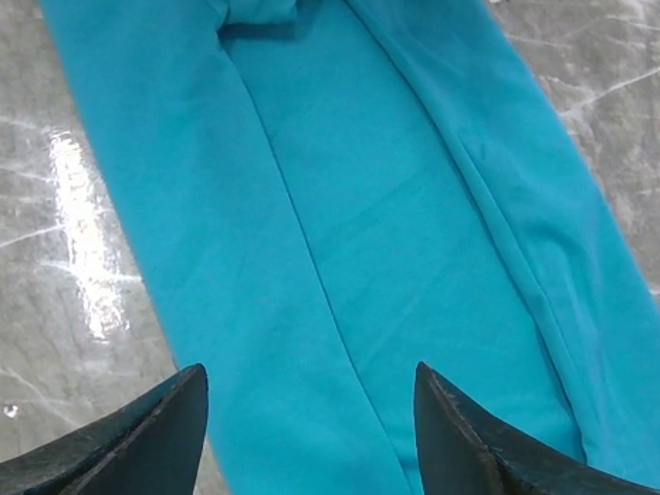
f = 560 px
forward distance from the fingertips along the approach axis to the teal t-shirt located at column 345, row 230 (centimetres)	16.3
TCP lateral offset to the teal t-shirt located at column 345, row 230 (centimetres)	right 1.4
